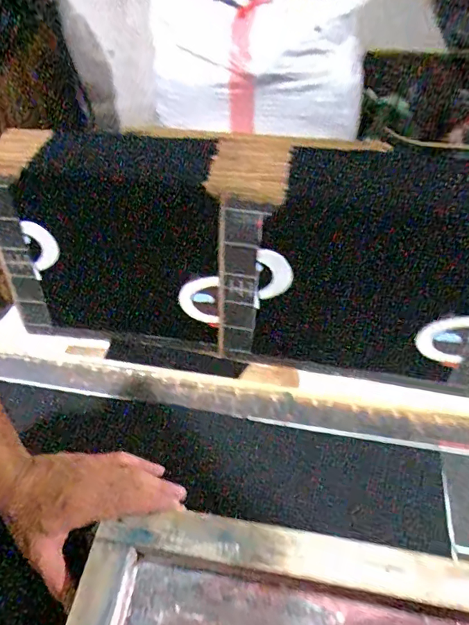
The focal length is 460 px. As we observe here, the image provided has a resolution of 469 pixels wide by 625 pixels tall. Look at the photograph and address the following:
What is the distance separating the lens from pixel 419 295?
50.81 inches

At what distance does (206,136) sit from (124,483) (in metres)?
1.15

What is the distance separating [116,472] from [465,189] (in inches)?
43.84

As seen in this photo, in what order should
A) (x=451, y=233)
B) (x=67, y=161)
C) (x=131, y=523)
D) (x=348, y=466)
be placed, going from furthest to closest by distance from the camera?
(x=67, y=161) > (x=451, y=233) > (x=348, y=466) > (x=131, y=523)

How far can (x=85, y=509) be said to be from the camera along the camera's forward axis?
1.332ft

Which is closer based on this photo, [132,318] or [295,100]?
[295,100]

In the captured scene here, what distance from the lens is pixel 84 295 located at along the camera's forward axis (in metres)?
1.51

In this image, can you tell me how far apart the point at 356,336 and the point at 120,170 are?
0.87 m

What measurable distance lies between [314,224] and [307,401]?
734mm

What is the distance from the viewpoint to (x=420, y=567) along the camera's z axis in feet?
1.25

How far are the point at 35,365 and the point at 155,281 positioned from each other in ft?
3.04

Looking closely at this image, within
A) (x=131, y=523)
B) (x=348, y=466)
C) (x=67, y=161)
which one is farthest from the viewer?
(x=67, y=161)

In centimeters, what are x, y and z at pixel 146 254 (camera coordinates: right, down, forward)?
(-28.1, -18.6, 145.2)

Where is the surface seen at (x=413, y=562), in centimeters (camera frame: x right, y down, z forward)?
(14.8, 20.8, 38.4)

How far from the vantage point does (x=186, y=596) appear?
395 millimetres

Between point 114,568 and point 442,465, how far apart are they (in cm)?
33.9

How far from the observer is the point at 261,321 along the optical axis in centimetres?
139.8

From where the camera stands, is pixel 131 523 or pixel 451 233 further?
pixel 451 233

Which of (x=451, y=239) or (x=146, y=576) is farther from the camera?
(x=451, y=239)

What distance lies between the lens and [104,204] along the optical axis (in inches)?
56.56

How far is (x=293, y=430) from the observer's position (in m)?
0.51

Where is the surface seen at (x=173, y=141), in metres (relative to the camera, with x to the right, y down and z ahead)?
(-0.175, -0.488, 1.311)

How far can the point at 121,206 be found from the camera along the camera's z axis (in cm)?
143.1
